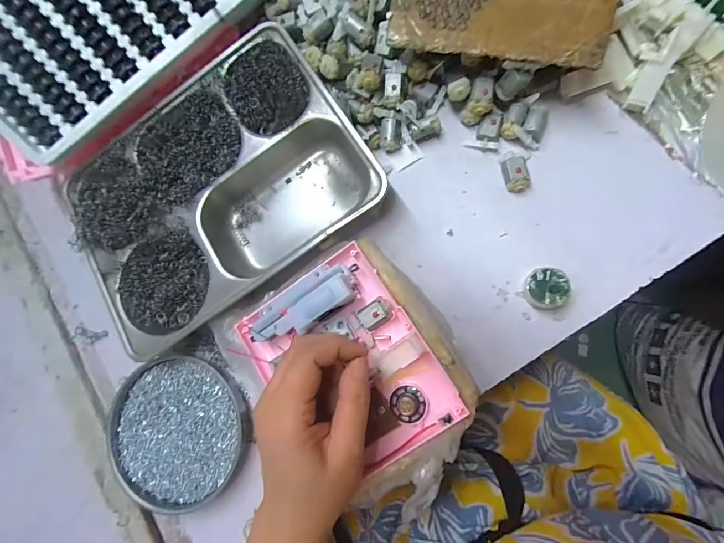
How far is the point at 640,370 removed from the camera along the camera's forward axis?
747 mm

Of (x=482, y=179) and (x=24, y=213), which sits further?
(x=24, y=213)

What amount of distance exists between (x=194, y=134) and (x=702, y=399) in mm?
813

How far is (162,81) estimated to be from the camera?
356 millimetres

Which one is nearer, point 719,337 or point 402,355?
point 402,355

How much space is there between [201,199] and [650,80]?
0.40m

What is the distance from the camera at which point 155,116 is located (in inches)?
14.06

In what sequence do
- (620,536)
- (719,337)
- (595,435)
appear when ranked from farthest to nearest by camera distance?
(719,337) → (595,435) → (620,536)

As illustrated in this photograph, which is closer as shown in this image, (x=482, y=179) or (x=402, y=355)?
(x=402, y=355)

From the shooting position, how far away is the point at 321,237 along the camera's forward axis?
1.001 feet

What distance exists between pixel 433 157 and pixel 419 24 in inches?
4.21

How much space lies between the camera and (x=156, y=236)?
33.5 cm

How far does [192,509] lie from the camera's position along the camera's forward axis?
32.9 centimetres

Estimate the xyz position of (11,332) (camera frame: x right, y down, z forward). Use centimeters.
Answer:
(-62.5, 10.8, 63.4)

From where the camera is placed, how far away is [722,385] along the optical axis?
53.6cm

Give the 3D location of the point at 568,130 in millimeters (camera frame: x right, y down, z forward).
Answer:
(185, -126, 319)

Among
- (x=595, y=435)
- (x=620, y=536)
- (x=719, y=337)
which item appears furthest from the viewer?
(x=719, y=337)

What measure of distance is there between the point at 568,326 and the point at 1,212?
0.62m

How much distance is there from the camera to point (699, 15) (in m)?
0.28

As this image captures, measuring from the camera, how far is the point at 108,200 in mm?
337

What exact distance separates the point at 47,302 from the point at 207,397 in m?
0.23

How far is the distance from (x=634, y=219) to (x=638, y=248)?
0.084ft

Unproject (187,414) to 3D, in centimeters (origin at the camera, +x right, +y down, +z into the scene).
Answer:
(-17.2, 14.1, 35.0)
